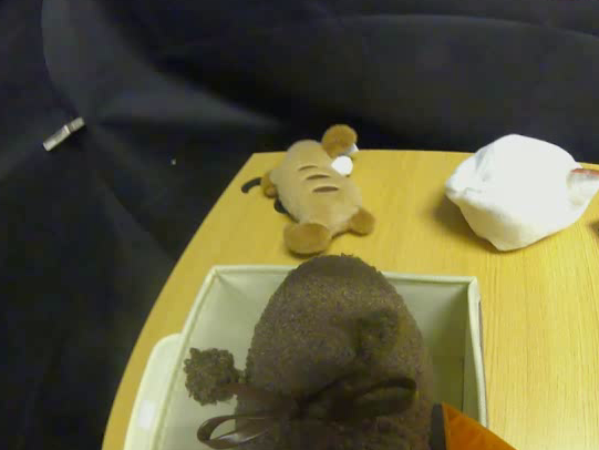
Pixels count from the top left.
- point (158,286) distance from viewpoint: 0.889m
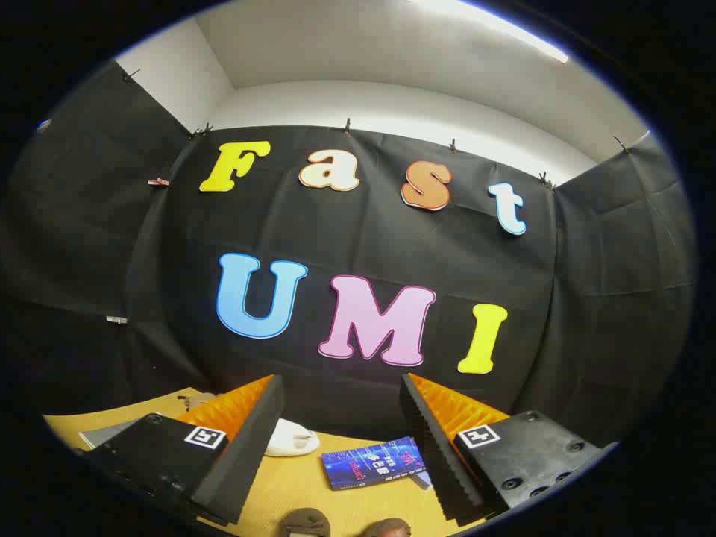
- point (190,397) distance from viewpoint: 0.534m
